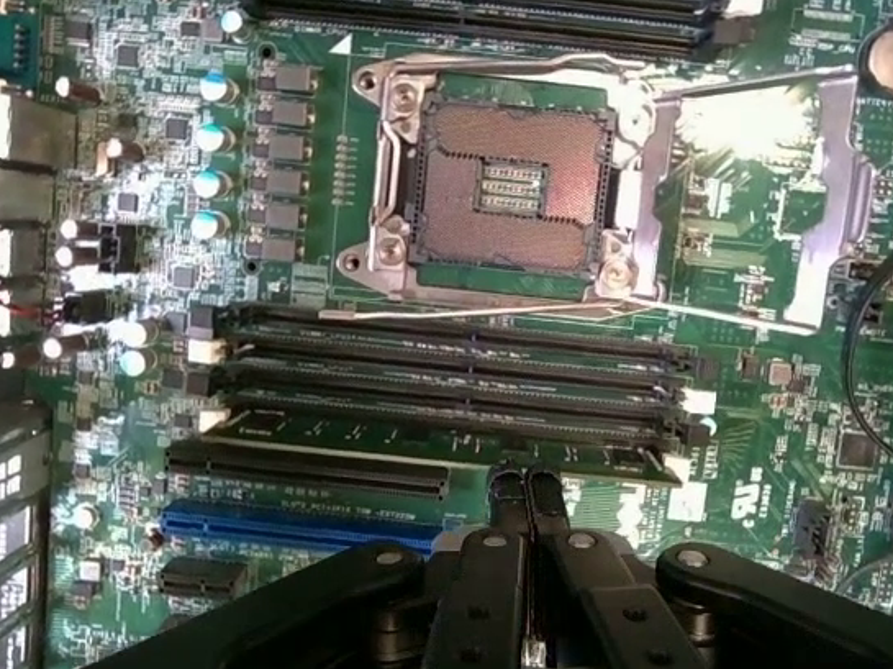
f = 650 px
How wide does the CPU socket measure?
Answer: 0.060 metres.
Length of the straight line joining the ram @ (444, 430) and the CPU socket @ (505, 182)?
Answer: 0.079 metres.
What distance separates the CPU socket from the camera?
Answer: 0.199 metres.
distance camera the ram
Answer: 0.203 metres.
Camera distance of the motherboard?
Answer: 0.207 metres.
